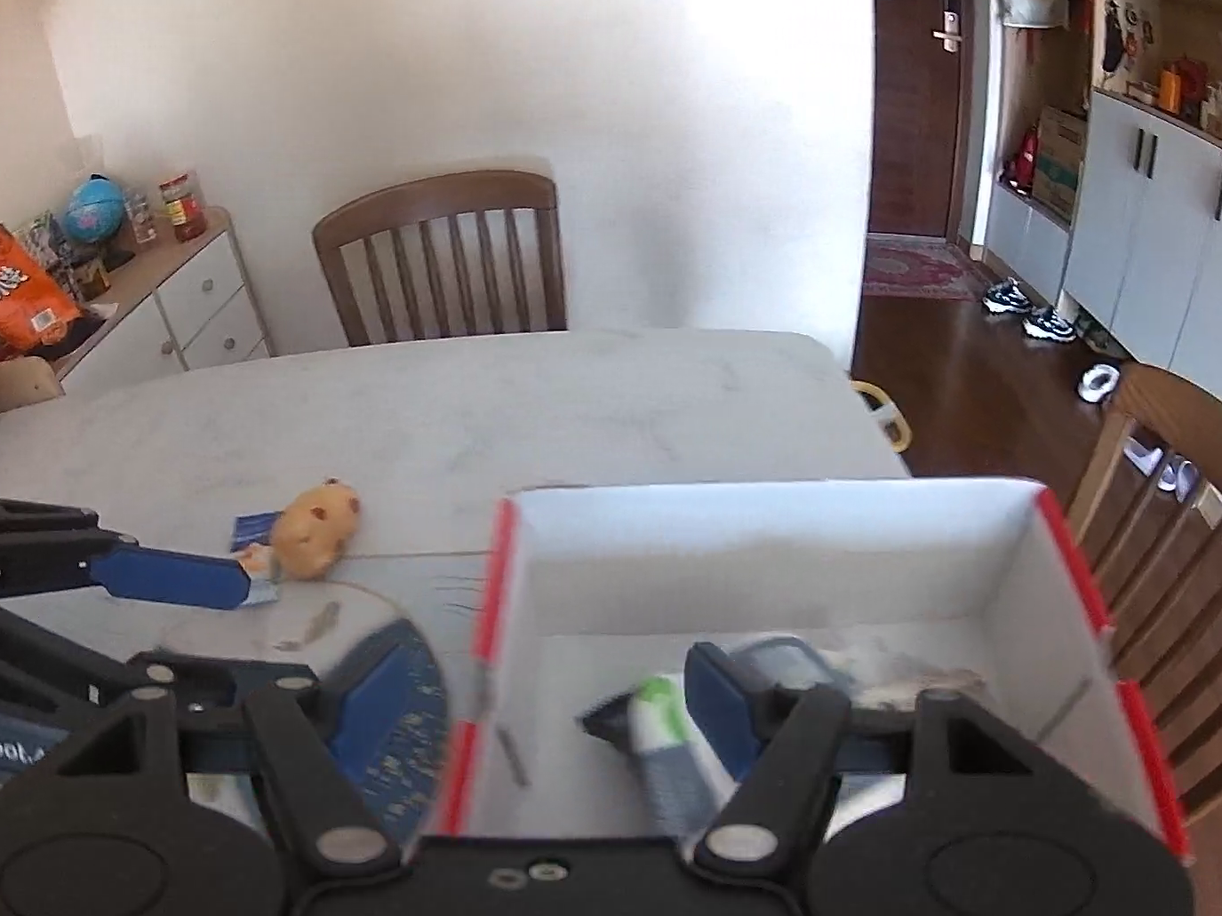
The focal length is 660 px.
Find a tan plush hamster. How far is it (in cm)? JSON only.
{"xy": [315, 531], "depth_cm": 40.2}
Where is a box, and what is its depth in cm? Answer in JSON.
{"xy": [966, 572], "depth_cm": 30.3}
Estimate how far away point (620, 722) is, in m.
0.293
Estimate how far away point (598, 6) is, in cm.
86.4
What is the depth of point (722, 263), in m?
1.169
